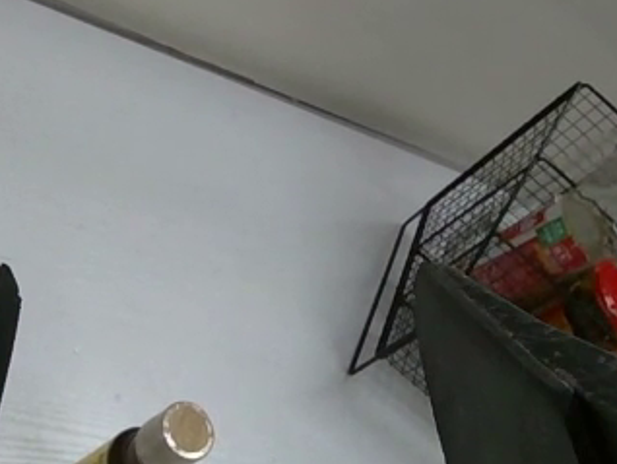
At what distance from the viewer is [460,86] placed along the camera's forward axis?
2.877 ft

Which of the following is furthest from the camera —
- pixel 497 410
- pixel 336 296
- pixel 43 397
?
pixel 336 296

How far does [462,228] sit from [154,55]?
33.5cm

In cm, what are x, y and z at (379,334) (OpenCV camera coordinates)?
(6.2, 9.2, 69.8)

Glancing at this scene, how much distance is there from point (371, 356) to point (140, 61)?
1.130ft

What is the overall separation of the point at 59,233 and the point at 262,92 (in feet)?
1.059

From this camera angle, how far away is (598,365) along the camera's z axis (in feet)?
0.324

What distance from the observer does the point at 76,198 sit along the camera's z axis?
0.569 m

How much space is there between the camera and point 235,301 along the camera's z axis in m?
0.612

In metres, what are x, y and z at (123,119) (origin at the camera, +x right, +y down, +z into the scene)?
(-0.161, -0.098, 0.645)

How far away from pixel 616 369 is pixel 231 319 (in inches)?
20.27

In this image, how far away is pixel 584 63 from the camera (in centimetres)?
88.2

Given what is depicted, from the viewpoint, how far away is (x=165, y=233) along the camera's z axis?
605mm

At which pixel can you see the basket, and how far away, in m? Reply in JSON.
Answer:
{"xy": [394, 301], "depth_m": 0.711}

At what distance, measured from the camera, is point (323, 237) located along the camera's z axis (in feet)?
2.370

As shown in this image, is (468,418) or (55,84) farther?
(55,84)

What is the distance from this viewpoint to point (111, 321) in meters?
0.531

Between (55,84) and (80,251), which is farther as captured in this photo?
(55,84)
